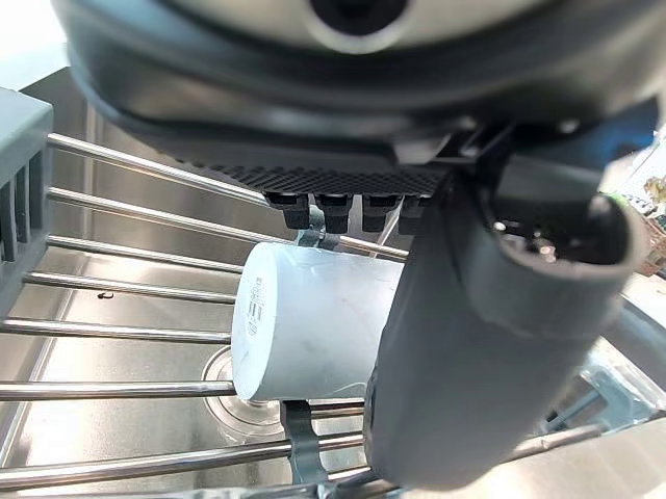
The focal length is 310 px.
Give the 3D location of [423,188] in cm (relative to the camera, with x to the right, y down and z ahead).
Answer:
(1.7, -1.7, 6.8)

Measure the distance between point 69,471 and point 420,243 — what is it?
0.501 ft

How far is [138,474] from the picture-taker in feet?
0.425

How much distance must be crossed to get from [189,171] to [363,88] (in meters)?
0.196

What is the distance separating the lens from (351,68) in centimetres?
4.1

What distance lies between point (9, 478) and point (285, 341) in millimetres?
105

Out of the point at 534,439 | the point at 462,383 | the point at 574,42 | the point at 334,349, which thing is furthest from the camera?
the point at 534,439

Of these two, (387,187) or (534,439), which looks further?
(534,439)

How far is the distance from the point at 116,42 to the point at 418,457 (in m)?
0.096

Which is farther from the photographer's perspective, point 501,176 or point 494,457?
point 494,457

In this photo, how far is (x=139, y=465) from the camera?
0.129m

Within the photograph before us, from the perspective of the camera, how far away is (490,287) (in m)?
0.048

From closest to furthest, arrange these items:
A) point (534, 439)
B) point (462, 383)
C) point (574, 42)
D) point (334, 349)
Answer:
point (574, 42), point (462, 383), point (334, 349), point (534, 439)

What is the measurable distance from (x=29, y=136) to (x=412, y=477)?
0.657ft

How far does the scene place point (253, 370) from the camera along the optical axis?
0.134 metres

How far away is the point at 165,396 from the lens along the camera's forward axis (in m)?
0.143

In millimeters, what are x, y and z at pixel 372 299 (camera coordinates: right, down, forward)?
(11, 16, 139)

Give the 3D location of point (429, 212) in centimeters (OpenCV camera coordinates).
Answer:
(1.6, -1.0, 6.1)

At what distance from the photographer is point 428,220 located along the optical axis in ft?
0.201

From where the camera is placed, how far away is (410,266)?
6.6cm

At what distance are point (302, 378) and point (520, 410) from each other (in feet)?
0.298

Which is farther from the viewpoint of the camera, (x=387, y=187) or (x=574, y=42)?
(x=387, y=187)

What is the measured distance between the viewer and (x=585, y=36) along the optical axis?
0.037 metres
